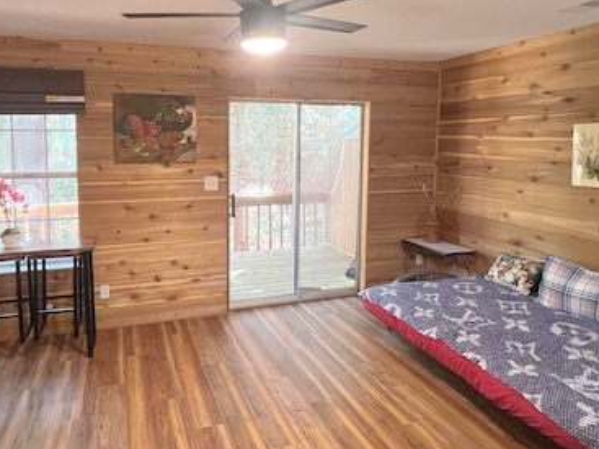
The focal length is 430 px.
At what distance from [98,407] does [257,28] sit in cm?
243

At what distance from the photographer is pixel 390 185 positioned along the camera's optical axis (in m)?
4.85

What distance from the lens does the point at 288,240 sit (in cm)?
476

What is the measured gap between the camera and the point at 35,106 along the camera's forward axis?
3.18 m

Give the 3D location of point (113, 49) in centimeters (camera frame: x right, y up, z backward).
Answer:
(-161, 151, -340)

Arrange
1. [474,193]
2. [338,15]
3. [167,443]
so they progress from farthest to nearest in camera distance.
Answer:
1. [474,193]
2. [338,15]
3. [167,443]

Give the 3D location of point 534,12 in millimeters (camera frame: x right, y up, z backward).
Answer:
(1563, 1456, -3046)

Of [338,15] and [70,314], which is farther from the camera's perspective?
[70,314]

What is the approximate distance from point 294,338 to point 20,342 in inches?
89.3

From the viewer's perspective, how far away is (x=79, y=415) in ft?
8.54

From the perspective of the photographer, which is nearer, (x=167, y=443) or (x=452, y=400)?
(x=167, y=443)

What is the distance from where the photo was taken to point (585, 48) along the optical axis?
11.5ft

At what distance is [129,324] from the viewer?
3.89 m

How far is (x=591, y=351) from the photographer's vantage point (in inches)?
119

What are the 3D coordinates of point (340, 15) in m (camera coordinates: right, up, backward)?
(0.27, 1.45, -2.91)

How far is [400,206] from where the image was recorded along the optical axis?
195 inches

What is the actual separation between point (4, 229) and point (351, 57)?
144 inches

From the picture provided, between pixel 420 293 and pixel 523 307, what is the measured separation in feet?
2.37

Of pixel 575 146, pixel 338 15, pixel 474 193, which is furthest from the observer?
pixel 474 193

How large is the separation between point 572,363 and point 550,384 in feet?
1.07

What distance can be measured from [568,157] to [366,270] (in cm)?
211

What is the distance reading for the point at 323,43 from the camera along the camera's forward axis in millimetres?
3748

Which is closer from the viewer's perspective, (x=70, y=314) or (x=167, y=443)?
(x=167, y=443)
